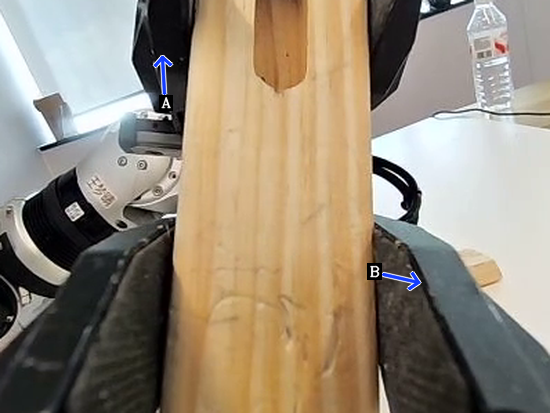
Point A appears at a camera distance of 107 millimeters.
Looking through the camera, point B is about 66 millimeters away.
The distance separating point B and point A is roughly 83 millimeters.
